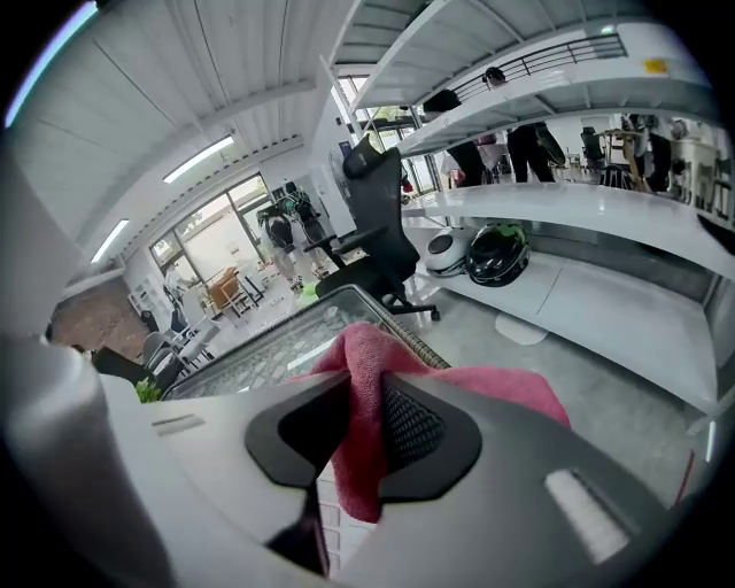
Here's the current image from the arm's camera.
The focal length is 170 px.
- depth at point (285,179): 3331 mm
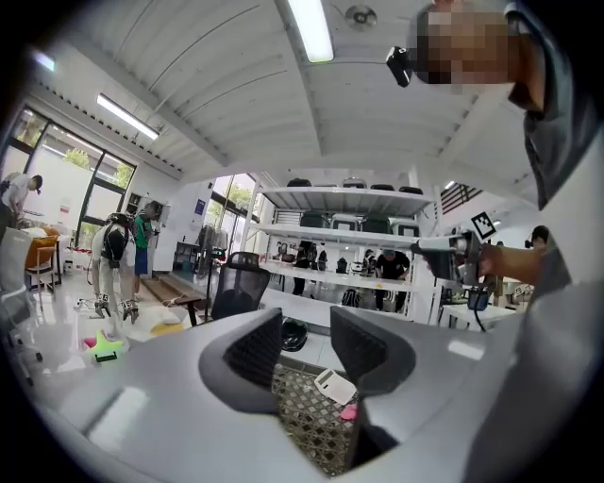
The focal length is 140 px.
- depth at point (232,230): 5713 mm
